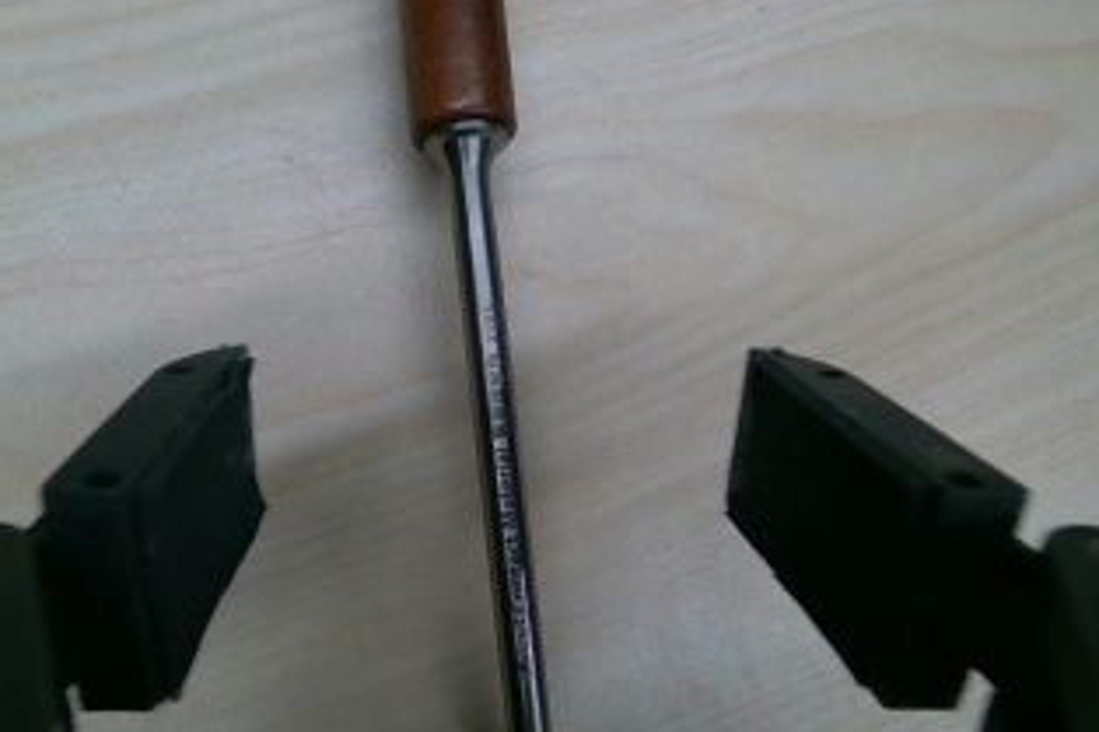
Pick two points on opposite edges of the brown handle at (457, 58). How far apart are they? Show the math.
Actual size ≈ 1.6 cm
Edges: (409, 63), (510, 54)
Size in the image = sqrt((510 - 409)^2 + (63 - 54)^2) = 101 px
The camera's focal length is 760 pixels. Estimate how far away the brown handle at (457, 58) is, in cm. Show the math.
Distance = focal length * actual size / size in the image = 760 * 1.6 / 101 = 12.0 cm
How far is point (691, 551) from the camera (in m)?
0.14
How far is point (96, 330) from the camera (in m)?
0.13
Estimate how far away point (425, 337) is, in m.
0.13
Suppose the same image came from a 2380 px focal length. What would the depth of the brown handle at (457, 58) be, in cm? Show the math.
Distance = focal length * actual size / size in the image = 2380 * 1.6 / 101 = 37.7 cm
